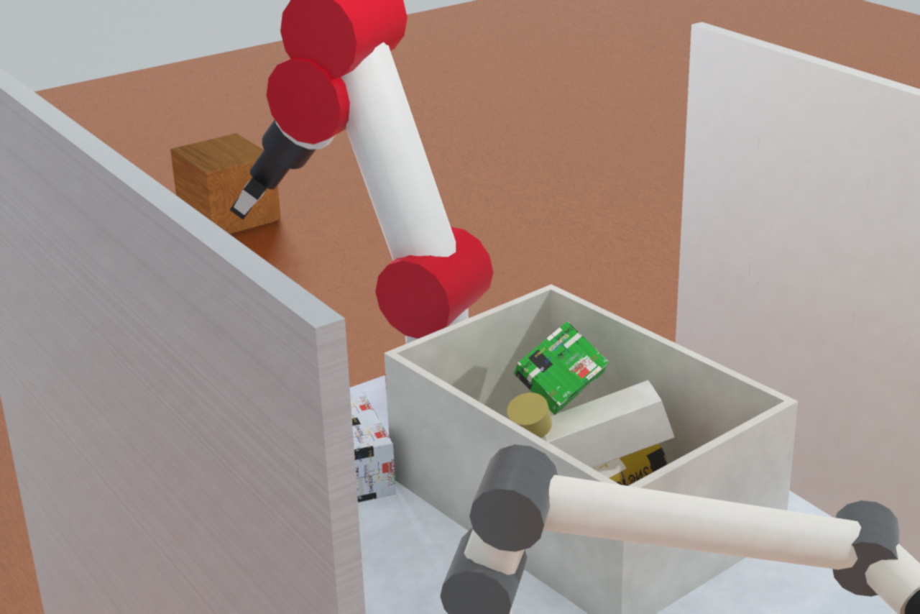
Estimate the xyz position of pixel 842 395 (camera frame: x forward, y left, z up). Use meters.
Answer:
(1.961, -0.531, -0.122)

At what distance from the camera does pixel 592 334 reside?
170.3 centimetres

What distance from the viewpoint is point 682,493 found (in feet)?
4.608

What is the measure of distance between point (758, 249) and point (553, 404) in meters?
0.560

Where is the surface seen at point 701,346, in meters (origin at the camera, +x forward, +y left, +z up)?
(2.187, -0.375, -0.062)

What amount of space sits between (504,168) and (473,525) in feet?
12.664

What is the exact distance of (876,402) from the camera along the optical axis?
191.0 centimetres

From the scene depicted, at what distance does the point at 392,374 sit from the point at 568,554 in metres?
0.303

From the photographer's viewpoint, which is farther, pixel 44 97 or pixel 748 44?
pixel 44 97

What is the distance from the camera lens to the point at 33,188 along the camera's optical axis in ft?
4.079

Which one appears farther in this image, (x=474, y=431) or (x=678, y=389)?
(x=678, y=389)

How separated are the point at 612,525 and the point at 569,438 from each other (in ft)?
1.184

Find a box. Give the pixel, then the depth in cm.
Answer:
[560, 367], 161.3 cm

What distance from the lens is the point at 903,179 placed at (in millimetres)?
1765

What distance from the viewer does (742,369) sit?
2.121 meters

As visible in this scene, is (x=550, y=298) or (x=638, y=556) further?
(x=550, y=298)

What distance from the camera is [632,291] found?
406.9 cm

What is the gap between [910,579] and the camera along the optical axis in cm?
126.5
